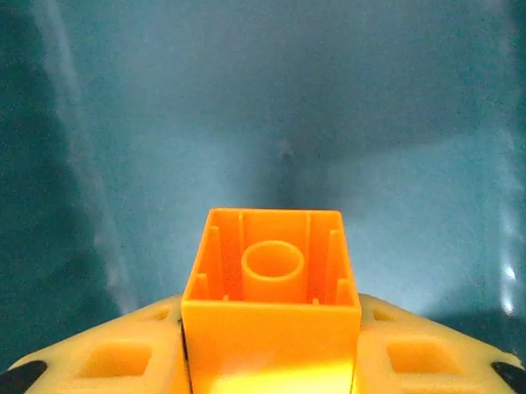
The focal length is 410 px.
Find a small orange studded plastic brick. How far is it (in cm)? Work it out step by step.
Position in the image: (271, 307)
Edge pixels: (181, 308), (360, 308)
Size in the image = 360 - 181 = 179 px
True size ≈ 3.0 cm
Depth = focal length · true size / size in the image = 410 · 3.0 / 179 = 6.9 cm
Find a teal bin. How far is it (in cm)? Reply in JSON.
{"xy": [150, 71], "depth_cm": 12.6}
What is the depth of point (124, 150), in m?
0.132
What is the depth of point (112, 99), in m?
0.129
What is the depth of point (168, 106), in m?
0.128
